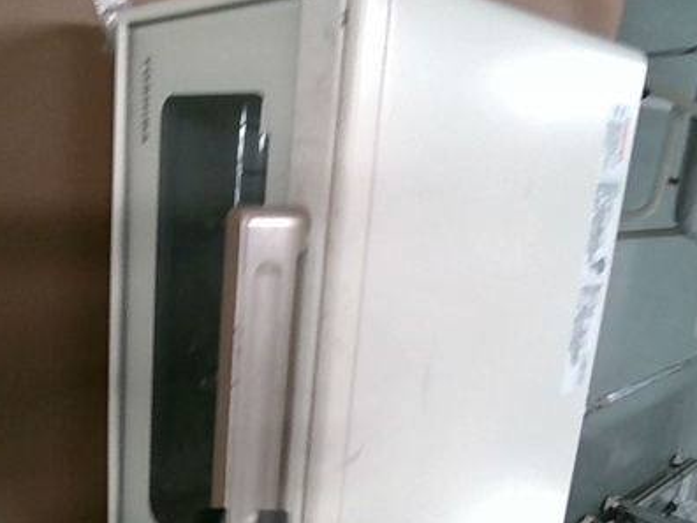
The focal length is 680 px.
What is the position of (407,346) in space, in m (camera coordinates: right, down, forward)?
(0.022, 0.033, 0.261)

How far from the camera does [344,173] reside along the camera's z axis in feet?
0.751

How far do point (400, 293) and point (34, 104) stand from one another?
0.737 feet

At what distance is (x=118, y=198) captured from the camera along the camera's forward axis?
0.349 m

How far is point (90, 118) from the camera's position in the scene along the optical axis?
14.49 inches

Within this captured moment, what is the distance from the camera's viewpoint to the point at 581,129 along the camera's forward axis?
320 millimetres

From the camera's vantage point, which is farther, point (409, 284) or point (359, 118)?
point (409, 284)

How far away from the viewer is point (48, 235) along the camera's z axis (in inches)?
14.22

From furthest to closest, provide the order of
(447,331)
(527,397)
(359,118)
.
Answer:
(527,397) → (447,331) → (359,118)

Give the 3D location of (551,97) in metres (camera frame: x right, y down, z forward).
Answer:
(0.085, -0.069, 0.298)

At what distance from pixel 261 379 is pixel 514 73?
155 mm

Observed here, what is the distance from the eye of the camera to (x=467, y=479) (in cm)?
30.9

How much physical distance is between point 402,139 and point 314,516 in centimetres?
14.0

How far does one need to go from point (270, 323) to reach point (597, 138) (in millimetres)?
191

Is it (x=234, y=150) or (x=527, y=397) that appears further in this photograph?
(x=527, y=397)

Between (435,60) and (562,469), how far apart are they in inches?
9.50

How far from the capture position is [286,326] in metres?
0.237

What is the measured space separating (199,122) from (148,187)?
0.180ft

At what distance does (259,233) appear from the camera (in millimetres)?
226

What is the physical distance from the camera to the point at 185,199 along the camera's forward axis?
30.6 cm

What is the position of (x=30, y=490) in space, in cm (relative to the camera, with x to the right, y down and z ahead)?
(-18.6, 13.4, 37.5)

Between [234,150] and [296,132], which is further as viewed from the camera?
[234,150]

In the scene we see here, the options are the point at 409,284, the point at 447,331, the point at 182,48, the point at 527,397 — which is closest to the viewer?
the point at 409,284
